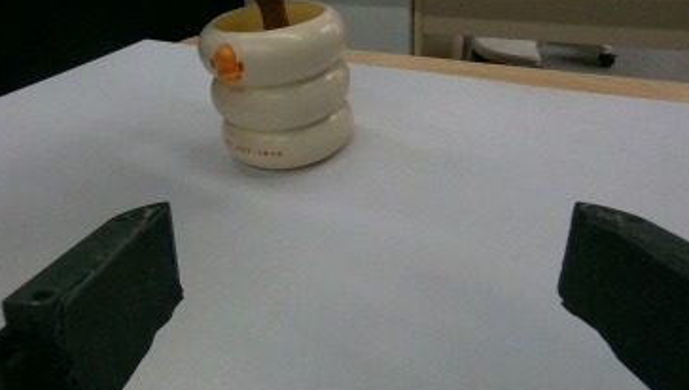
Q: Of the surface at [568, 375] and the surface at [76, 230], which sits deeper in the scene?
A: surface at [76, 230]
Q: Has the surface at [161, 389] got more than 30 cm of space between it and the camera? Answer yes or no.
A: No.
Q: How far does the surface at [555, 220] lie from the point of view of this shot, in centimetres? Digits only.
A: 24.1
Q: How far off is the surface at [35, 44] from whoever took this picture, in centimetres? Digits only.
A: 87.0
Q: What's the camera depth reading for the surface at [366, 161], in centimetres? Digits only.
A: 30.6
